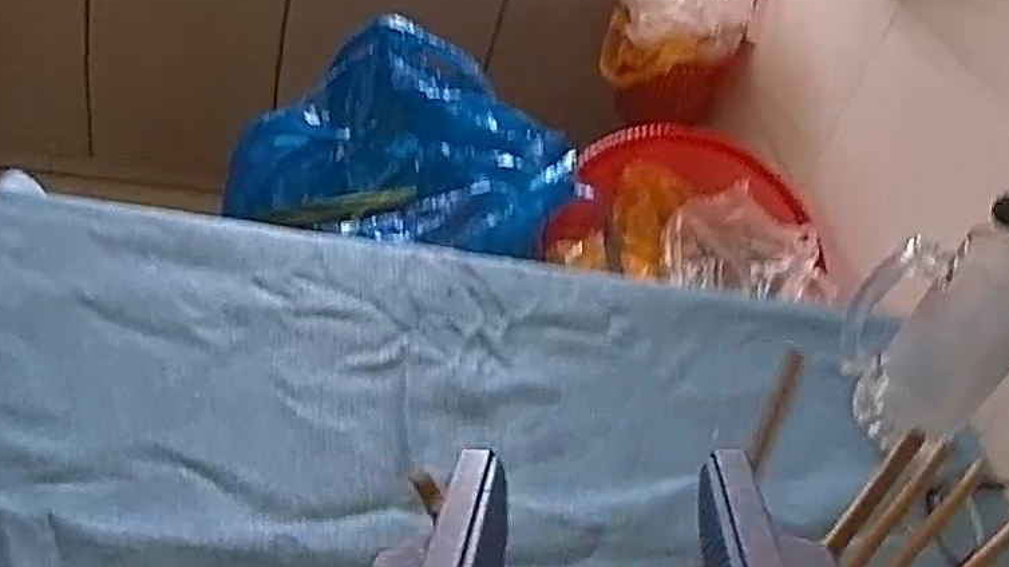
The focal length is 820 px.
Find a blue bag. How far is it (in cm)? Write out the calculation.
Position in the image: (399, 146)
Edges: (275, 110), (575, 156)
Apparent span = sqrt((575 - 275)^2 + (156 - 110)^2) = 304 px
True span: about 29.1 cm
Depth = focal length * true span / apparent span = 820 * 29.1 / 304 = 78.5 cm
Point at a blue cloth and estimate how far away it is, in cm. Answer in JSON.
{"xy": [146, 441], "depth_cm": 35.1}
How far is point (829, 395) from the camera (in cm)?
55.6
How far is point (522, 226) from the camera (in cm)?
70.7
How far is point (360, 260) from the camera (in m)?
0.497
